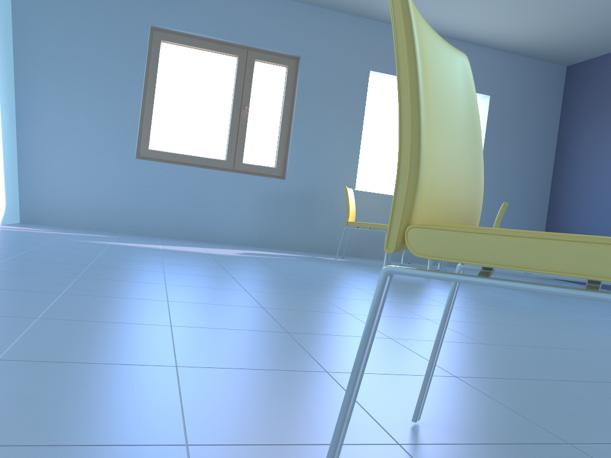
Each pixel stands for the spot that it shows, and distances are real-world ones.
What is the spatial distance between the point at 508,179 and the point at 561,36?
5.20 ft

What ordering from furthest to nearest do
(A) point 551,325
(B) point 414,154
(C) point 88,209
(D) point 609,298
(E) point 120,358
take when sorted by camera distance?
1. (C) point 88,209
2. (A) point 551,325
3. (E) point 120,358
4. (B) point 414,154
5. (D) point 609,298

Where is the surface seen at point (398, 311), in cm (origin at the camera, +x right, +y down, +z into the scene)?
(41, 36, 232)

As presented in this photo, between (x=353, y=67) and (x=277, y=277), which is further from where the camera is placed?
(x=353, y=67)

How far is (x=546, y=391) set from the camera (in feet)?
4.37

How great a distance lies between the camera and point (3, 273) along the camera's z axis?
6.80 ft

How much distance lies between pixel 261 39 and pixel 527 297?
3456mm

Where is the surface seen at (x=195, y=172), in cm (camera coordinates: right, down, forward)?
(-107, -55, 513)

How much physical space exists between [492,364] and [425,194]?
1.03 meters

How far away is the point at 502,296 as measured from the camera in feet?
11.4

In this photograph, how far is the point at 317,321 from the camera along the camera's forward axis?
188 centimetres

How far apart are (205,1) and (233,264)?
2.96m

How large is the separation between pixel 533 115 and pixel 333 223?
2.74m

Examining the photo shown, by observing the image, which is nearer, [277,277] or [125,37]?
[277,277]

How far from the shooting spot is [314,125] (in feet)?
17.8

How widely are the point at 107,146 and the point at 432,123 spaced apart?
467 centimetres

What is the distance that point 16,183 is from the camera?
4652mm

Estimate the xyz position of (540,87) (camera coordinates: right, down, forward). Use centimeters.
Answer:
(274, -165, 616)

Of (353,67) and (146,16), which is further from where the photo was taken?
(353,67)

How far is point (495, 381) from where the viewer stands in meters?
1.37

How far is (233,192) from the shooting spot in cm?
525

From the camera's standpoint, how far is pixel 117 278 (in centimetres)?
228

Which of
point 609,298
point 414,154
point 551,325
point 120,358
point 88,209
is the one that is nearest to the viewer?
point 609,298
